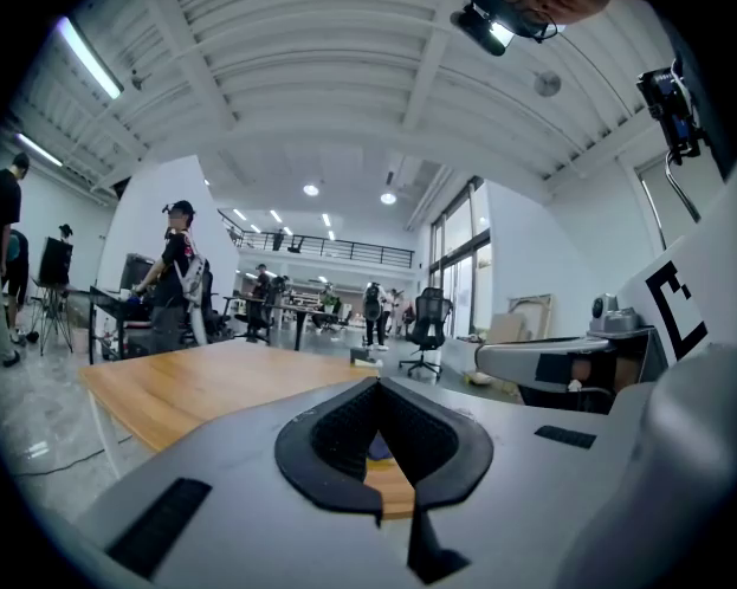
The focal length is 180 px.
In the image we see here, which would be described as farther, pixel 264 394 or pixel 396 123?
pixel 396 123

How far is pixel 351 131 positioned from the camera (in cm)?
134.4

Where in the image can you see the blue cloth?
(376, 445)

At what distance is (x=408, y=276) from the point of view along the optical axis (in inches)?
251.12

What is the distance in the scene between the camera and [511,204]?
7.509ft

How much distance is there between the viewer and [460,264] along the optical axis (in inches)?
168.15

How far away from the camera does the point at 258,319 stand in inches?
99.99

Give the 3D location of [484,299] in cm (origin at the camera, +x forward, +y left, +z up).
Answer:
(321.7, -233.7, -11.8)

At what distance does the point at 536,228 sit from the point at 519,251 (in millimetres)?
415

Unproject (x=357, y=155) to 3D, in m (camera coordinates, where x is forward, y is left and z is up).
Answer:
(4.162, 0.321, 3.831)

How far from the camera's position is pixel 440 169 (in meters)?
3.97

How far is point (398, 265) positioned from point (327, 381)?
20.064ft

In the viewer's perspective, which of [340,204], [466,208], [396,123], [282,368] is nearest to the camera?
[282,368]

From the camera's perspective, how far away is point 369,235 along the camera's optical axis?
6.48m

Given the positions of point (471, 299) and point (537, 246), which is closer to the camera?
point (537, 246)

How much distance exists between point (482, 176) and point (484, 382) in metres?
2.50

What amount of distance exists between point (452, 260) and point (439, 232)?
156.6cm

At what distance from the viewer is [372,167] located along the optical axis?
450.6cm
